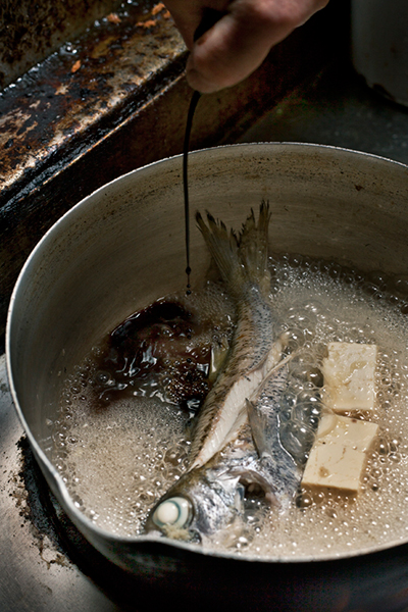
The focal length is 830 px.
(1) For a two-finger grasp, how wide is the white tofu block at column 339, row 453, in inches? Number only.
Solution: 1.2
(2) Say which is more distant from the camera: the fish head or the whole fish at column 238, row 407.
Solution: whole fish
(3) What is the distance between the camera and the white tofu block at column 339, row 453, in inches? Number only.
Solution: 18.5
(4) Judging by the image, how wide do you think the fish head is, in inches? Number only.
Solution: 1.9
